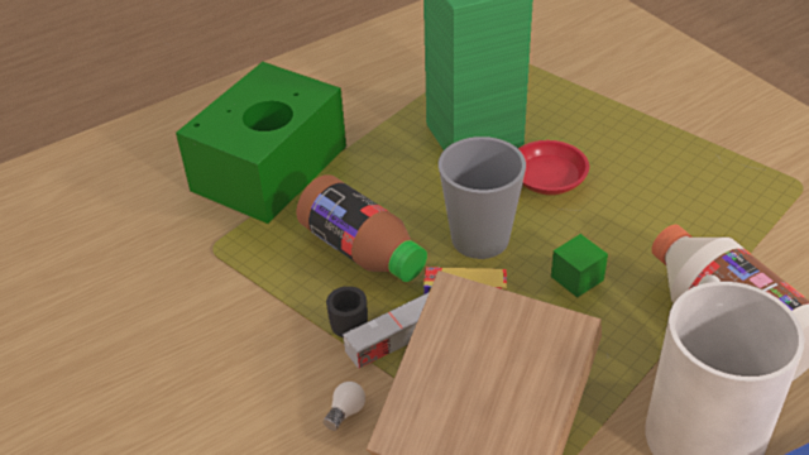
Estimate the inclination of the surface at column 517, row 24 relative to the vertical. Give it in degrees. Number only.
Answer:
0
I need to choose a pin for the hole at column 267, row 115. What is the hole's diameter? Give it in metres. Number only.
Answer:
0.044
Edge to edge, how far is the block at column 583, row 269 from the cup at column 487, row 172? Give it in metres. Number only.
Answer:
0.043
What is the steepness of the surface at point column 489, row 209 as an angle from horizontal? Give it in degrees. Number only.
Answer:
83
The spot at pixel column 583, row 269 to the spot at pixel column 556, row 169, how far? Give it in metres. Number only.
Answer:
0.153
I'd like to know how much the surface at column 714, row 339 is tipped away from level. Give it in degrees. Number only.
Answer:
90
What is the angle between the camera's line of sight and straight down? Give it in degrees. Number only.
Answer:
47
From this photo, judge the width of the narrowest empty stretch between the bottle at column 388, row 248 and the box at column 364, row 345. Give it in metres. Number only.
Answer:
0.024
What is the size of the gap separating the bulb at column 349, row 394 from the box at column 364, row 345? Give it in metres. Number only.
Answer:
0.021
